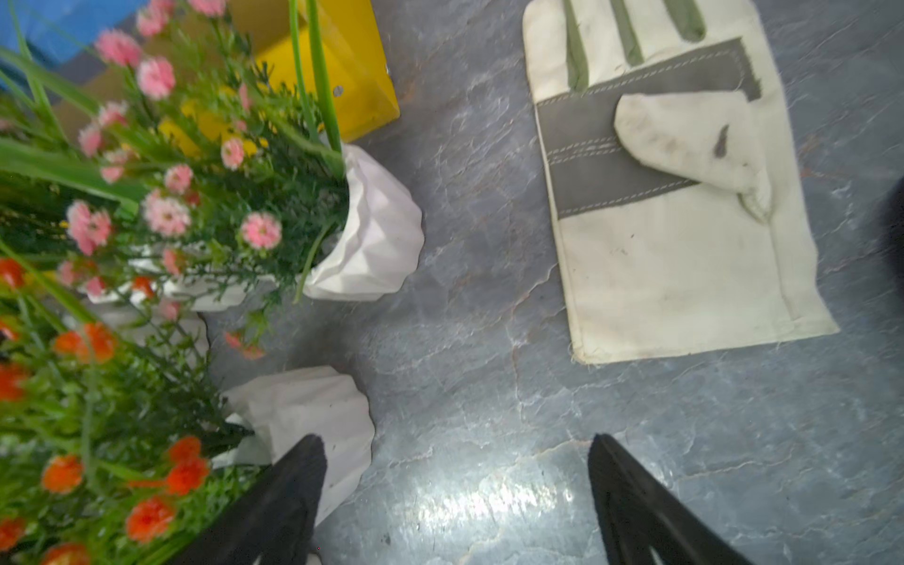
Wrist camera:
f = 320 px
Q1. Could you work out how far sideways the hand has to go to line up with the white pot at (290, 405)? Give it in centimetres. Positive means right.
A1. -9.4

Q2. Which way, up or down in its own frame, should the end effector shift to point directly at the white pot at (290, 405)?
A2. down

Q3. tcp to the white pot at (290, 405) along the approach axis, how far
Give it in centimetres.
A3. 6.6

